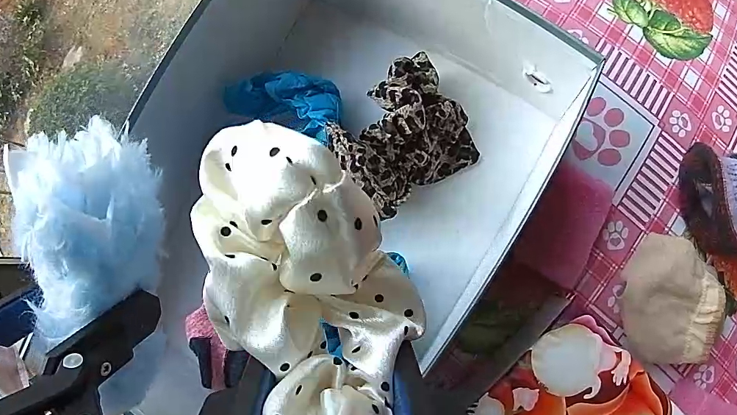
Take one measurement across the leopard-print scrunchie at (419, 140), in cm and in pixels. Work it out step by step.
Real size ≈ 6.8 cm
Edge pixels: (370, 90), (432, 183)
Apparent size = √((432 − 370)² + (183 − 90)²) = 112 px
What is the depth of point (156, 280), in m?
0.156
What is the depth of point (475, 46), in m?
0.243
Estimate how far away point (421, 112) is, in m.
0.237
